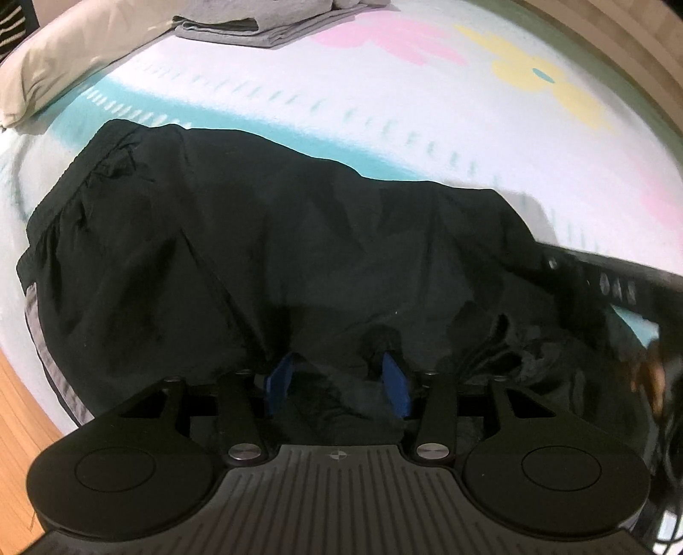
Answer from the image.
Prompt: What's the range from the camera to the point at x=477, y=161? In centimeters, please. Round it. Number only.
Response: 24

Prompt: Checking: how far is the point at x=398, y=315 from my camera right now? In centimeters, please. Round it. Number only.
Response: 15

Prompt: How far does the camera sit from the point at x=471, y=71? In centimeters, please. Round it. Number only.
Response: 31

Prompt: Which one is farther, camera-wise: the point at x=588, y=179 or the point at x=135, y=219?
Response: point at x=588, y=179

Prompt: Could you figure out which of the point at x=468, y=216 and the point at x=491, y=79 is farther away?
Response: point at x=491, y=79

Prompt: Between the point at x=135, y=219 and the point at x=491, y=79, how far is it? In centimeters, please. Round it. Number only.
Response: 42

